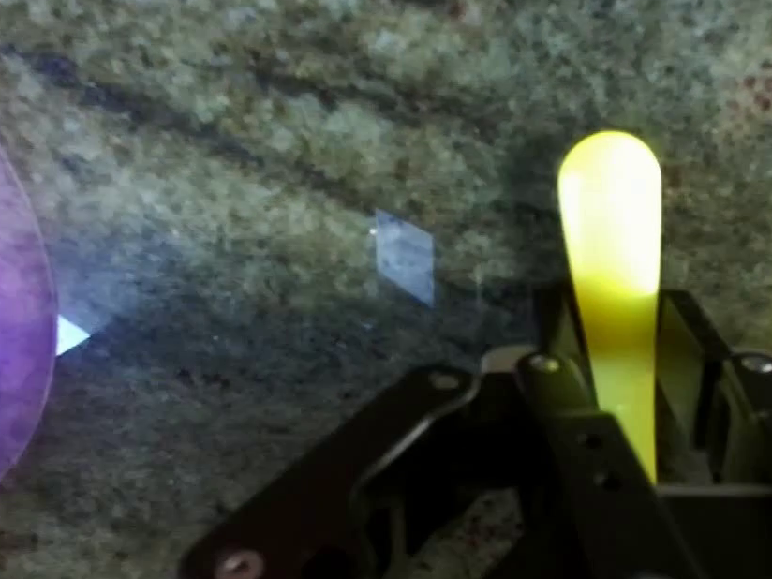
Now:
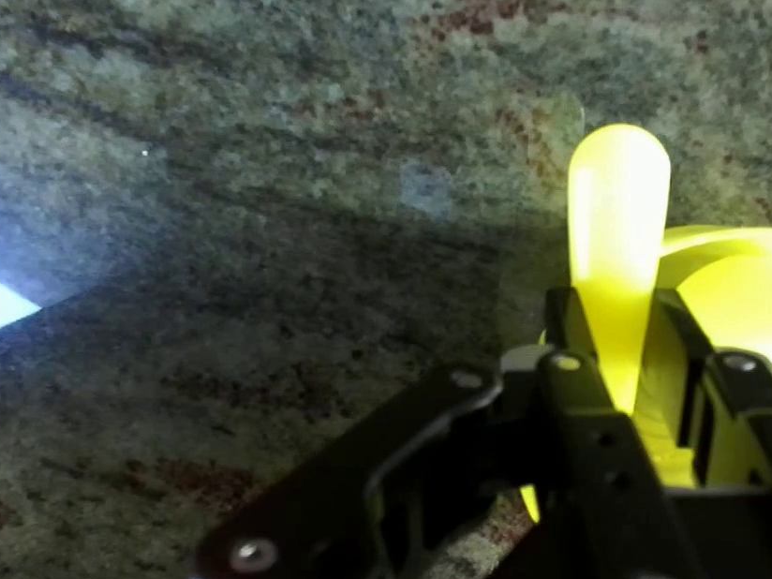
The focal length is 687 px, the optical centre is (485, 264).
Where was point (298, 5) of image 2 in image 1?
[593, 57]
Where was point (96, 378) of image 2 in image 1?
hidden
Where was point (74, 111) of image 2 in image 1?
[290, 177]
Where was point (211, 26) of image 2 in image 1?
[479, 79]
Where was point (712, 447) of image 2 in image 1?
on the gripper
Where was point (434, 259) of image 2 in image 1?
hidden
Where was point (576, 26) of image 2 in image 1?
out of view
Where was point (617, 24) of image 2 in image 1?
out of view
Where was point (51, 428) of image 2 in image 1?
hidden
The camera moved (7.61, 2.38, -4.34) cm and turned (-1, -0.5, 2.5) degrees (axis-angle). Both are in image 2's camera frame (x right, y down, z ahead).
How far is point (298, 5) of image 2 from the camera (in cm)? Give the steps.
In image 1: (593, 57)
Lens distortion: small
Corrected for the turn = (593, 57) rotated by (1, 0.5, -2.5) degrees = (590, 39)
Shift in x = 590 - 298 = 292 px
Pixels from centre = 590 - 485 = 105 px
Depth = (focal length * move right - pixels from centre * move ahead) / shift = (687 * 7.61 - 105 * (-4.34)) / 292 = (5228.07 - (-455.7)) / 292 = 5683.77 / 292 = 19.5 cm
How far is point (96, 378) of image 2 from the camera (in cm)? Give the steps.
In image 1: hidden, so can't triangulate
Estimated depth: about 22.9 cm
